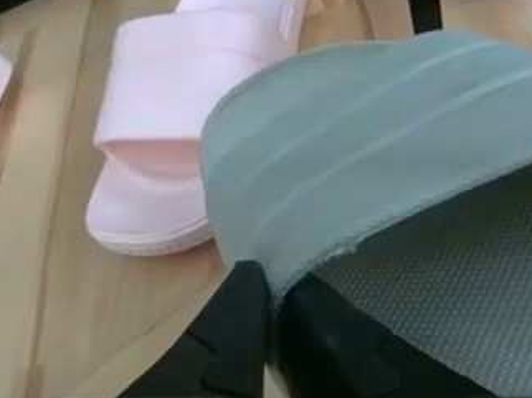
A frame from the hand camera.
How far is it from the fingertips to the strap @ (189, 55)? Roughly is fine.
~19 cm
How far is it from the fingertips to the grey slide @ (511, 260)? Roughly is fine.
~8 cm
